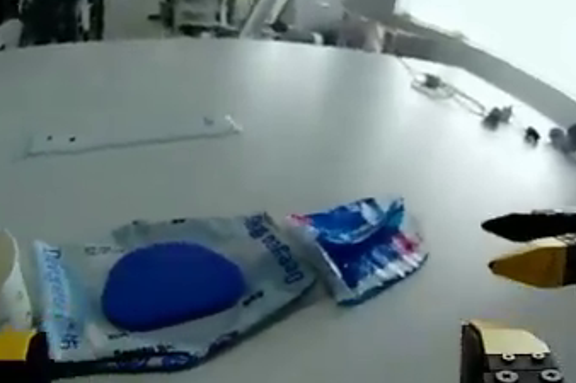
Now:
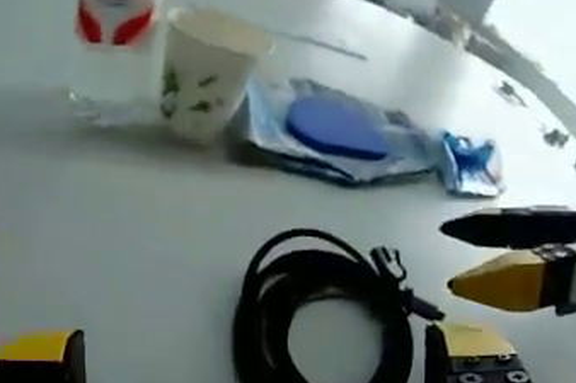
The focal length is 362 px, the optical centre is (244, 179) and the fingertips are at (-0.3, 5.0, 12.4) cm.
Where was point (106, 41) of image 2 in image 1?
out of view
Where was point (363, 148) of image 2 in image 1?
[205, 301]
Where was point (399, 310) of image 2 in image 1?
out of view
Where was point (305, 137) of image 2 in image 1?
[122, 319]
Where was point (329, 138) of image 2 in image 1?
[155, 308]
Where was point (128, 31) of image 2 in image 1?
out of view
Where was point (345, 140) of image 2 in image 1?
[177, 301]
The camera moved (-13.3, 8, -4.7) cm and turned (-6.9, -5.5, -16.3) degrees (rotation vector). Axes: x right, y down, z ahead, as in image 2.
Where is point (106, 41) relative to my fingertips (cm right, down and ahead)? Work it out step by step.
In image 1: out of view, so can't triangulate
Depth ≈ 19.2 cm
Right of the camera ≈ -8.2 cm
Down from the camera ≈ -8.2 cm
From the fingertips = (right, down, depth) − fingertips = (-8.2, -8.2, 19.2) − (-0.3, 5.0, 12.4) = (-7.9, -13.2, 6.8) cm
Between the fingers? no
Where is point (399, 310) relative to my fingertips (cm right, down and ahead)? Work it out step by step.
In image 1: out of view, so can't triangulate
Depth ≈ 19.0 cm
Right of the camera ≈ 9.1 cm
Down from the camera ≈ 7.7 cm
From the fingertips = (right, down, depth) − fingertips = (9.1, 7.7, 19.0) − (-0.3, 5.0, 12.4) = (9.4, 2.7, 6.6) cm
Between the fingers? no
